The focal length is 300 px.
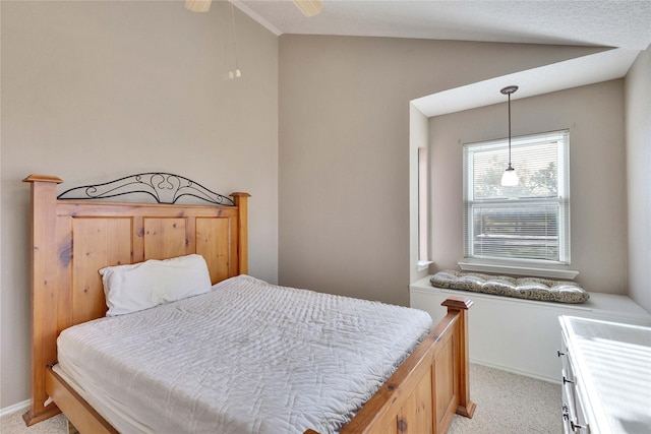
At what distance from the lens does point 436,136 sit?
3.44 m

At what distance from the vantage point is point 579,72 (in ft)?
7.94

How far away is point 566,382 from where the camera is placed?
152 centimetres

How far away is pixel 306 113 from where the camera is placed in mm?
3615

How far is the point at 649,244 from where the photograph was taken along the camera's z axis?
200 cm

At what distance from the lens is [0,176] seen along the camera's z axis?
1.93m

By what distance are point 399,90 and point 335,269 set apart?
2.00m

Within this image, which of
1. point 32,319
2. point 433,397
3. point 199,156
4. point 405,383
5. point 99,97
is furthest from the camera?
point 199,156

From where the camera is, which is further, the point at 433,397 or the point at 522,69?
the point at 522,69

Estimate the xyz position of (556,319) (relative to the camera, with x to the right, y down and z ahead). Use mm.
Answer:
(1787, 793, 2340)

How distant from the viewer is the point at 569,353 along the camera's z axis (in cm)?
141

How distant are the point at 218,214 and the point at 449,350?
2.32 metres

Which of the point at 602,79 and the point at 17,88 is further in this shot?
the point at 602,79

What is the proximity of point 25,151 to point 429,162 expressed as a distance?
3.51 meters

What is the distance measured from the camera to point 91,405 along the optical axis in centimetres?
151

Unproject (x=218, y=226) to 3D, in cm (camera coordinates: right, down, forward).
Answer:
(-107, 9, 303)

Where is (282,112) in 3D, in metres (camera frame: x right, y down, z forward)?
(-0.55, -1.33, 3.83)

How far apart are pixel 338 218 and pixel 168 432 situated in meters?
2.51

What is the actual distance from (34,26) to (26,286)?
1.74 m

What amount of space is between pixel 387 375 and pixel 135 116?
2.68 m

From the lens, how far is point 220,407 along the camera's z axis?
1.03 meters

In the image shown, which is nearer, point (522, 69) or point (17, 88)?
point (17, 88)

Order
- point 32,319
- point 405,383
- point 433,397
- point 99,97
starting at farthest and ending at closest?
point 99,97 > point 32,319 > point 433,397 > point 405,383
